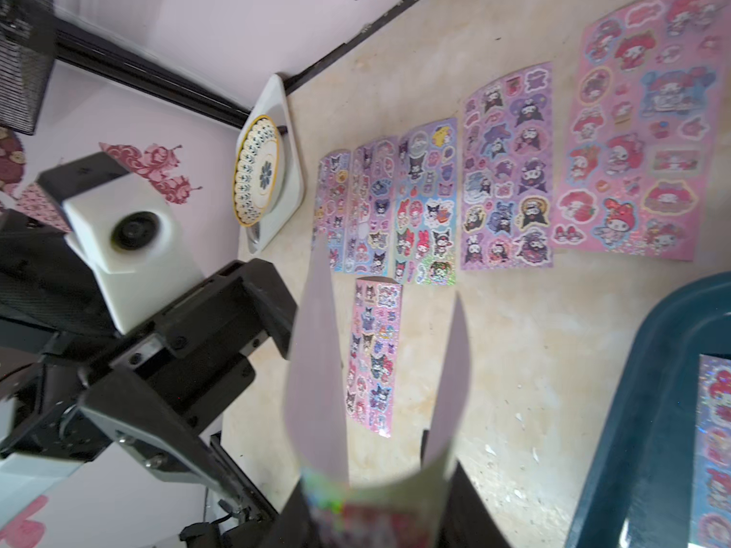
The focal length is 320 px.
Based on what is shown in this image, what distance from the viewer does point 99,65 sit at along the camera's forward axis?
0.634 meters

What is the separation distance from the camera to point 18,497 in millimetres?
261

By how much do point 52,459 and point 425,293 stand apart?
0.333 meters

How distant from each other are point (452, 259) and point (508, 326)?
0.084m

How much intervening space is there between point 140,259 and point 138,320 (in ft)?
0.159

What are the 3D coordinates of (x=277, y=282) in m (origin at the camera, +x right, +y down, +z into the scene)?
(-0.054, 0.005, 0.204)

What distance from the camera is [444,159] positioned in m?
0.347

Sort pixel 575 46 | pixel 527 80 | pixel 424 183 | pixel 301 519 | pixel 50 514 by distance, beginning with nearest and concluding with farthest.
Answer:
pixel 301 519, pixel 575 46, pixel 527 80, pixel 424 183, pixel 50 514

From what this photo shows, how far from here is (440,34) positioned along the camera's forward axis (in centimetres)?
36.5

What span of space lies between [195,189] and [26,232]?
0.632m

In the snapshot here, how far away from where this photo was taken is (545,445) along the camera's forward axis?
0.257 m

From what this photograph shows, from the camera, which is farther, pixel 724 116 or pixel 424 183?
pixel 424 183

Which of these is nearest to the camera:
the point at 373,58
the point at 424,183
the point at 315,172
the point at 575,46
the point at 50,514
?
the point at 575,46

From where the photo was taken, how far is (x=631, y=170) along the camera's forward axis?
22.2cm

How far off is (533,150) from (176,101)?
0.755 meters

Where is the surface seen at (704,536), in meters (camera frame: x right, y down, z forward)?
(0.199, 0.143, 0.183)

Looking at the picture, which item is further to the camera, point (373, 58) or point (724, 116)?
point (373, 58)

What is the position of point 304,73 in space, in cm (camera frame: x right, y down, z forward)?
(-11.6, -36.4, 62.9)

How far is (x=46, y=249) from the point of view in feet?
0.649

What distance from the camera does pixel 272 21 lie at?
53.7cm

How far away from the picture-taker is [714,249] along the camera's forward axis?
0.190 metres

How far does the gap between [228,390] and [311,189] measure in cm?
39.2

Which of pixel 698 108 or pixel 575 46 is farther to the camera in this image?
pixel 575 46
